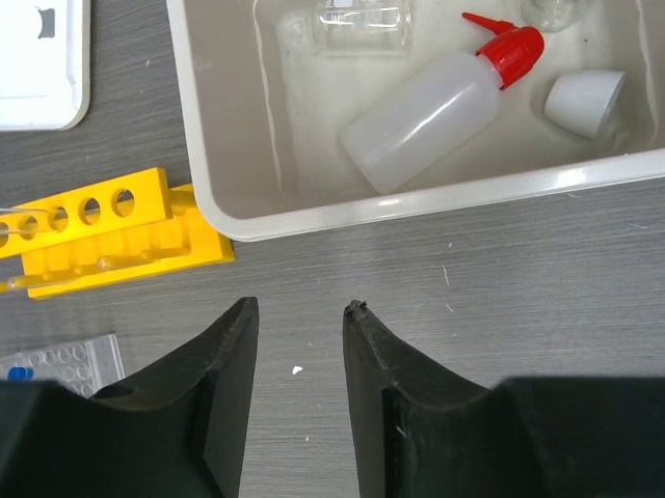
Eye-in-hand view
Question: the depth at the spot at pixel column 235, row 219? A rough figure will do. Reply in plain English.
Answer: About 10 in.

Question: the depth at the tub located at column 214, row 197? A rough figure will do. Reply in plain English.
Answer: About 10 in.

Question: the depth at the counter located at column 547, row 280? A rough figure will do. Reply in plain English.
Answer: About 14 in.

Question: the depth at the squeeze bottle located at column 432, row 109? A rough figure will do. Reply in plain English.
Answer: About 12 in.

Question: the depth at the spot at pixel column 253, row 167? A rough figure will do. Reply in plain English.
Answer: About 12 in.

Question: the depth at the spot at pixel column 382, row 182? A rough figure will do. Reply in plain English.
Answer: About 13 in.

